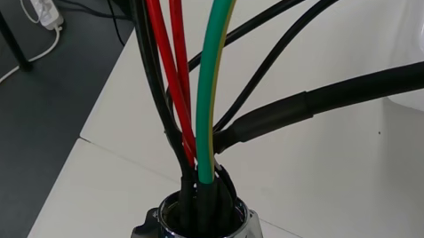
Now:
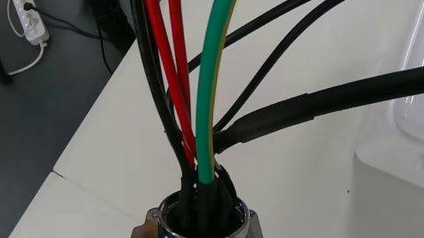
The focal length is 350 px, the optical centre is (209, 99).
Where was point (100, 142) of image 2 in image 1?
[122, 105]
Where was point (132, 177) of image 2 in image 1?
[157, 136]
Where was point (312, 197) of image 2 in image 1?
[342, 142]
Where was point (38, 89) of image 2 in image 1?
[58, 73]
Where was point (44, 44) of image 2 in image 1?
[59, 28]
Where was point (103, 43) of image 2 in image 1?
[116, 21]
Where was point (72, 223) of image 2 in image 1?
[102, 185]
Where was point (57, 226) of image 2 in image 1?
[88, 190]
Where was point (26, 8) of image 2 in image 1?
out of view
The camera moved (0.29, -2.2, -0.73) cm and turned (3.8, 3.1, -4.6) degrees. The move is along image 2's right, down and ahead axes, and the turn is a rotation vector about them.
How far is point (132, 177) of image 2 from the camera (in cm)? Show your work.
In image 1: (157, 136)
Lens distortion: small
Without the rotation = (157, 136) rotated by (-3.8, -3.1, 4.6) degrees = (133, 155)
Parallax in y = 155 − 177 = -22 px
Pixels from centre = 155 − 99 = 56 px
Depth = (focal length × move down − pixels from centre × move ahead) / parallax = (350 × (-2.2) − 56 × (-0.73)) / (-22) = (-770 − (-40.88)) / (-22) = -729.12 / (-22) = 33.1 cm
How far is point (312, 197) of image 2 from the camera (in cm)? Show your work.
In image 1: (342, 142)
Lens distortion: small
Without the rotation = (342, 142) rotated by (-3.8, -3.1, 4.6) degrees = (317, 174)
Parallax in y = 174 − 197 = -23 px
Pixels from centre = 174 − 99 = 75 px
Depth = (focal length × move down − pixels from centre × move ahead) / parallax = (350 × (-2.2) − 75 × (-0.73)) / (-23) = (-770 − (-54.75)) / (-23) = -715.25 / (-23) = 31.1 cm
